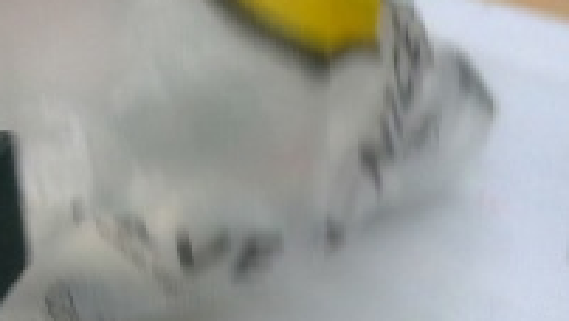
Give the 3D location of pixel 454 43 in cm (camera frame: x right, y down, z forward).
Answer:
(8.6, -6.0, 31.5)

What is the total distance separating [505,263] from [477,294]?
19 millimetres

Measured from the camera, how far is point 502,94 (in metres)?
0.285

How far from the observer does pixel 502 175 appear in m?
0.247

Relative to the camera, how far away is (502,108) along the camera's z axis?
27.7cm

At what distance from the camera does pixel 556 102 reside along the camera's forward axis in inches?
11.00

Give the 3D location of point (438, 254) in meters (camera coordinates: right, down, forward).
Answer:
(0.053, 0.033, 0.217)

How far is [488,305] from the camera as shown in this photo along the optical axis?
0.660 ft

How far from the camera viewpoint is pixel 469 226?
0.745 feet

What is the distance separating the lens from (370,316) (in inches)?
7.77

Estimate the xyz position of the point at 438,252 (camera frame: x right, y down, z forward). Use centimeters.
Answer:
(5.3, 3.2, 21.8)

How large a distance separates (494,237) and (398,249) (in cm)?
3.5

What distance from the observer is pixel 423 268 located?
212mm

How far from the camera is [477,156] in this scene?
0.256 meters
